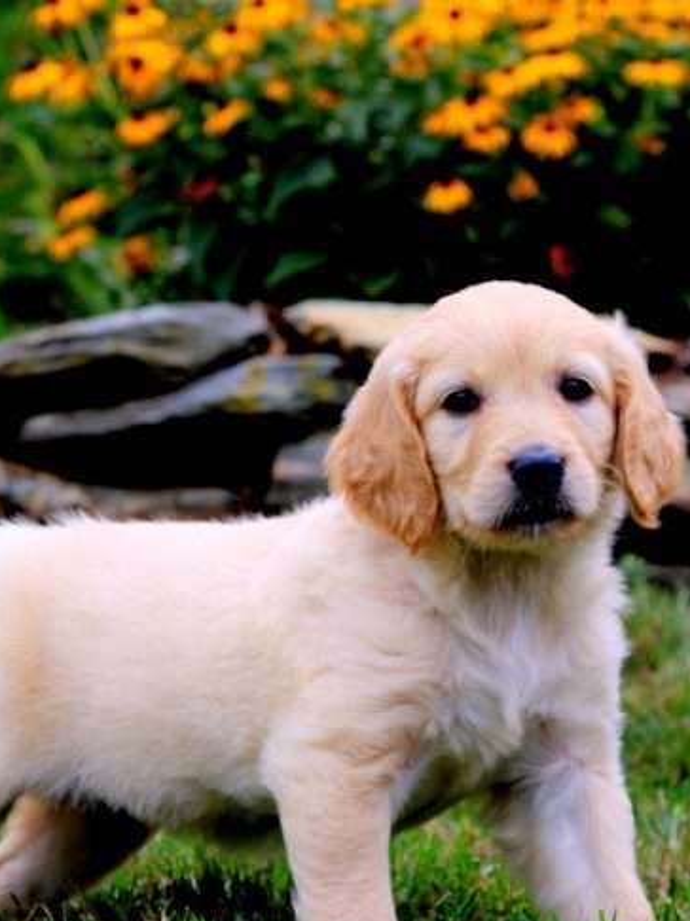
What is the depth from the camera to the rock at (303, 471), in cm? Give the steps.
Edge pixels: (332, 432), (269, 505)
Actual span parallel to the image plane ≈ 31.1 cm
Span in the image = √((332 − 269)² + (505 − 432)²) = 96 px
Focal length ≈ 2070 px
Depth = focal length × actual span / span in the image = 2070 × 31.1 / 96 = 670.6 cm
